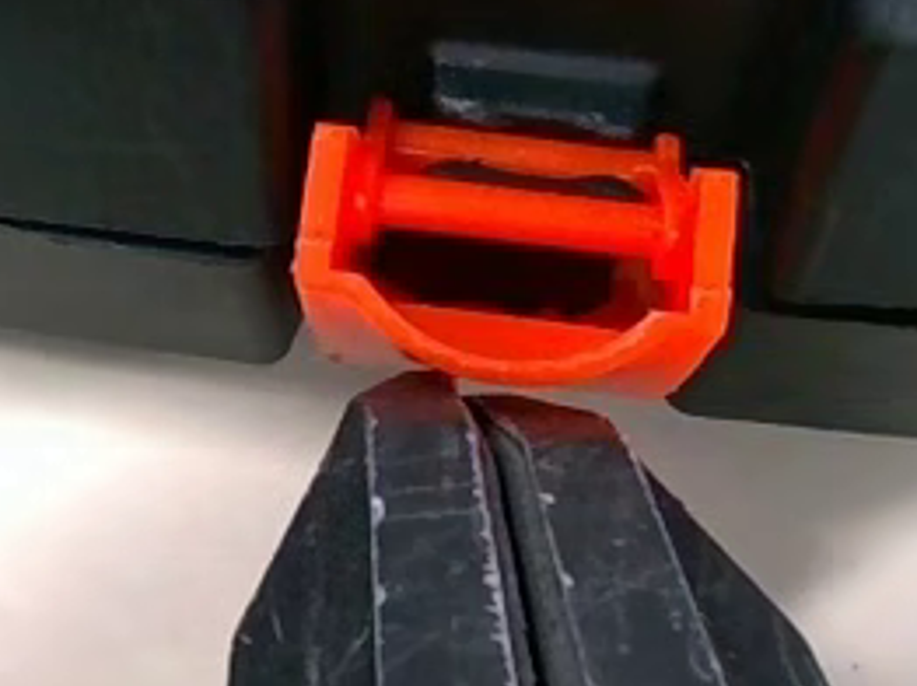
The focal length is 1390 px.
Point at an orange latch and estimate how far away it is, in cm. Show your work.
Location: (519, 260)
Endpoints: (302, 226), (729, 277)
Span in pixels = sqrt((729 - 302)**2 + (277 - 226)**2) = 430 px
Real span ~ 2.4 cm
Distance from the camera = focal length * real span / span in pixels = 1390 * 2.4 / 430 = 7.8 cm
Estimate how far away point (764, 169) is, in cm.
8.6
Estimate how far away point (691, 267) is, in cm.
7.6
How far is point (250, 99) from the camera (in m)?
0.080
